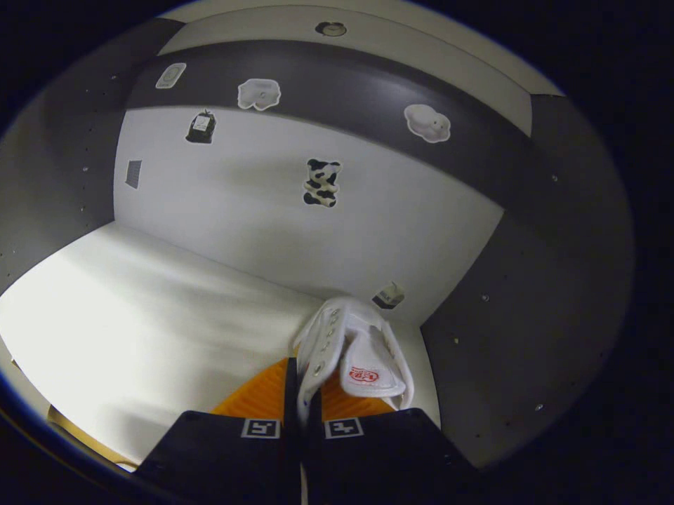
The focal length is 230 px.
> Am I right that the point at (x=222, y=182) is closer to the camera than the point at (x=272, y=114), or not? (yes/no)
no
> For this image, determine the depth of the point at (x=413, y=357). Round it. Spell it out.
twenty-two centimetres
> camera to the point at (x=156, y=171) longer than camera to the point at (x=327, y=392)? (yes/no)
yes
> Find the depth of the point at (x=456, y=286). Round it. Spell it out.
twenty-five centimetres
> What's the distance from my viewpoint to the point at (x=479, y=324)? Round it. Spell it out.
eighteen centimetres
> How far is it from the point at (x=272, y=114) over to the point at (x=456, y=286)? Round it. Spell it out.
twenty-nine centimetres
